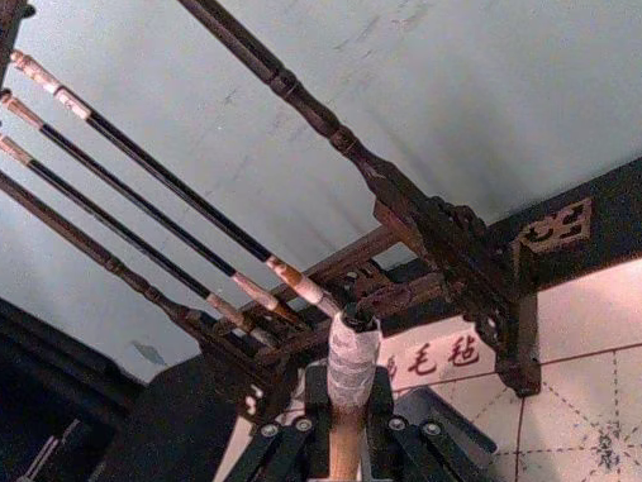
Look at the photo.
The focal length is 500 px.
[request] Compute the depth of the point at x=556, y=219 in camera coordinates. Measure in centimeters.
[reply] 33.8
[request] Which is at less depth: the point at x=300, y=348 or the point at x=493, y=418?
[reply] point at x=493, y=418
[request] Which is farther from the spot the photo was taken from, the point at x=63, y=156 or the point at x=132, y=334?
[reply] point at x=132, y=334
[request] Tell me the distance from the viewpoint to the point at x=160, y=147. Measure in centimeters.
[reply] 47.8
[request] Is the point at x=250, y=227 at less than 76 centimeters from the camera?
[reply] Yes.
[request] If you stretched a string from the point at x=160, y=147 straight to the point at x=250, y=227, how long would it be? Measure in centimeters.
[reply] 12.0
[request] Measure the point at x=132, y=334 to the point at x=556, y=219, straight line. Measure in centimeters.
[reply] 73.8
